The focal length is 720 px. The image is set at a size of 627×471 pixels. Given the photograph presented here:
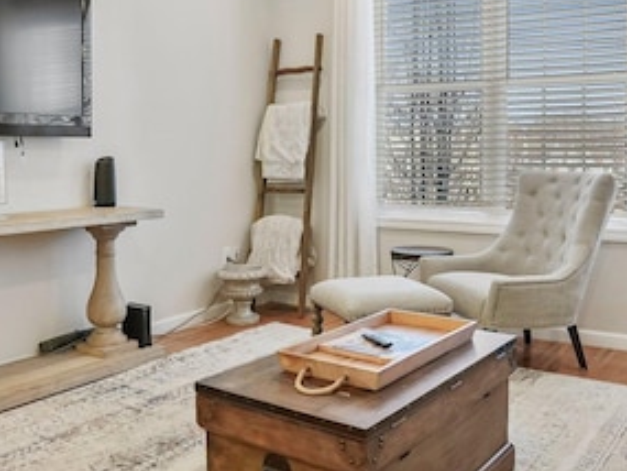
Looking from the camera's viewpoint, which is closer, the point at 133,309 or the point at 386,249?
the point at 133,309

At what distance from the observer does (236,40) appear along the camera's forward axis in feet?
15.2

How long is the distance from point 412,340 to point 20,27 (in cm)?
230

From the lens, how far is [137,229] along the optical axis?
4060 mm

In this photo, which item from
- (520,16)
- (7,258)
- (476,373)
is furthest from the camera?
(520,16)

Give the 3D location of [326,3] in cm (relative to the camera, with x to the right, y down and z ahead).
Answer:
(9, -155, 464)

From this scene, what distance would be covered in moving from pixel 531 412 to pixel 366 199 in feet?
6.12

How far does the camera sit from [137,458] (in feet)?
8.30

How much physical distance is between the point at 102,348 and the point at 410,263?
72.0 inches

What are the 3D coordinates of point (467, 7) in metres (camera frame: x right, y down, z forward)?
(0.94, -1.40, 4.26)

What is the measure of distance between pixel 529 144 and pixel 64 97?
8.45ft

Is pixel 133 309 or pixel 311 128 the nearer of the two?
pixel 133 309

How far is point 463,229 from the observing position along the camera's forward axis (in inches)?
169

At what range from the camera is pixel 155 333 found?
13.8 feet

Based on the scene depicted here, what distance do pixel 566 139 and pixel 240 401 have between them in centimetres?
289

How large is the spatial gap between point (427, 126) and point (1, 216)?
100 inches

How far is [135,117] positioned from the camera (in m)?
3.96

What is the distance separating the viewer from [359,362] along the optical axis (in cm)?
193

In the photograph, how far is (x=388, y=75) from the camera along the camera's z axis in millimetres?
4580

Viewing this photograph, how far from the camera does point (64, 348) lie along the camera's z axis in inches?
142

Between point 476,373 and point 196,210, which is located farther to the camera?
point 196,210

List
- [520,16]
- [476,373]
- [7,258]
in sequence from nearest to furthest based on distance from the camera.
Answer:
1. [476,373]
2. [7,258]
3. [520,16]

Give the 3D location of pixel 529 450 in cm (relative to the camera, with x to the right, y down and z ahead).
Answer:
(75, 73, 259)
